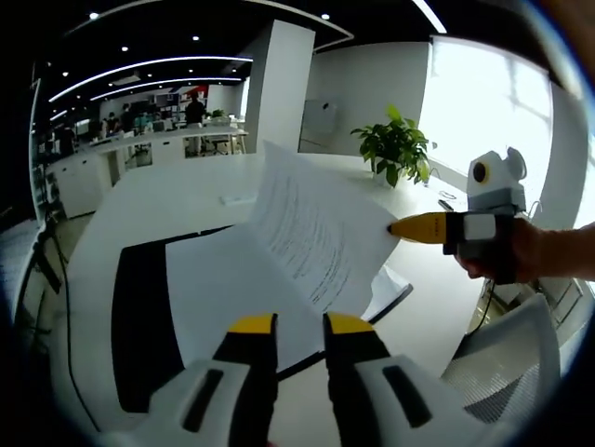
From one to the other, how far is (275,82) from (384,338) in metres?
3.028

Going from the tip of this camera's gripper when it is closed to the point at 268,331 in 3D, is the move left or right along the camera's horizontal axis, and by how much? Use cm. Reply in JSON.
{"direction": "left", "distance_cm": 1.9}

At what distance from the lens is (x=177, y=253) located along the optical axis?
0.309 metres

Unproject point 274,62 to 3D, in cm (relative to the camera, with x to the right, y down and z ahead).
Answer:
(-35.6, -227.8, 206.9)

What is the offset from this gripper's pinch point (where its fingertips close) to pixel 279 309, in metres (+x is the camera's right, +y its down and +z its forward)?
(-0.031, 0.056, 0.130)

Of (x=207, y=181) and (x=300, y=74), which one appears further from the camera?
(x=300, y=74)

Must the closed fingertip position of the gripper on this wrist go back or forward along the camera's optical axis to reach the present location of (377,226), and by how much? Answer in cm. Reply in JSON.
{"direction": "forward", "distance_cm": 5.3}

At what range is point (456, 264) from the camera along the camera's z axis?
1.265ft

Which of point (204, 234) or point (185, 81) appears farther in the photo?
point (185, 81)

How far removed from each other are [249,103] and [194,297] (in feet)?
10.363

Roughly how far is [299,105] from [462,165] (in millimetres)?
2468

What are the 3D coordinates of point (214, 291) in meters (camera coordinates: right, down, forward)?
(-0.125, 0.099, 0.255)

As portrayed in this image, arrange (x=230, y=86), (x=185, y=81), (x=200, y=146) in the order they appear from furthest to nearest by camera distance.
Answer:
(x=230, y=86)
(x=185, y=81)
(x=200, y=146)

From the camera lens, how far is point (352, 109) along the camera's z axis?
8.663 ft

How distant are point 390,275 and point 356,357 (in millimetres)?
303

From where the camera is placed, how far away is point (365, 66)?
2.212m

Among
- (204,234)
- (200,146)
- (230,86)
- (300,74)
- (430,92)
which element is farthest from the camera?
(230,86)

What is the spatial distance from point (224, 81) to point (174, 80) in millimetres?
1847

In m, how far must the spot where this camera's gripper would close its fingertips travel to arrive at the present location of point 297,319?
0.136

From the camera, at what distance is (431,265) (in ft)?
1.227

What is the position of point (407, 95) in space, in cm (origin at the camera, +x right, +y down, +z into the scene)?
(143.2, -170.5, 189.8)

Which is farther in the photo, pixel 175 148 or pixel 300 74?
pixel 300 74

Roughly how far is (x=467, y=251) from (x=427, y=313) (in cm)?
20.3

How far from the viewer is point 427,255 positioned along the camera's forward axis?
408mm

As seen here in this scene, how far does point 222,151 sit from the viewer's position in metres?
3.951

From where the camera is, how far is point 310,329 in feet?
0.735

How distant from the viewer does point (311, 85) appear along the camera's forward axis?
10.360 feet
